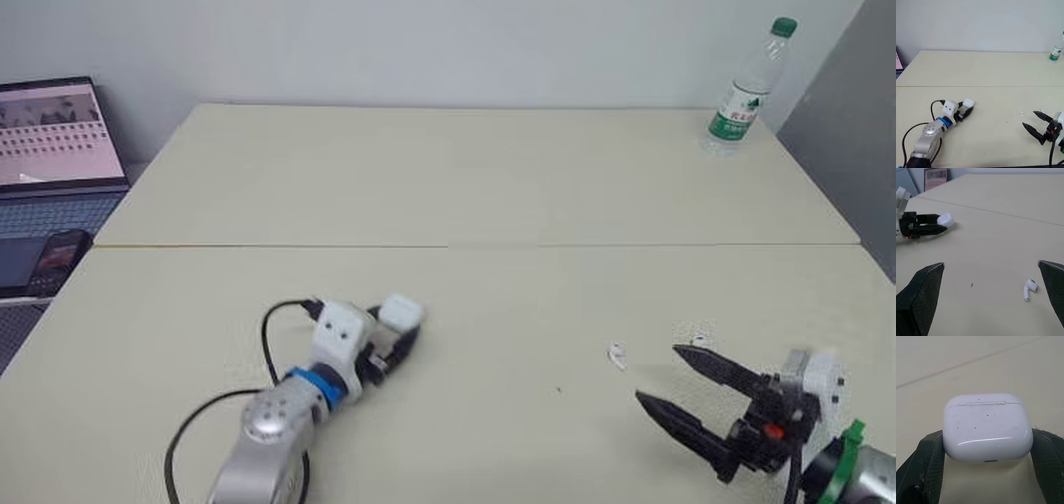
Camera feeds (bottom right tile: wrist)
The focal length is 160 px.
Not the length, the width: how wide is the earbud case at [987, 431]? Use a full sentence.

The earbud case at [987, 431] has a width of 0.047 metres.

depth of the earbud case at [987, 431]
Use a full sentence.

From the lens, the earbud case at [987, 431] is about 0.084 metres away.

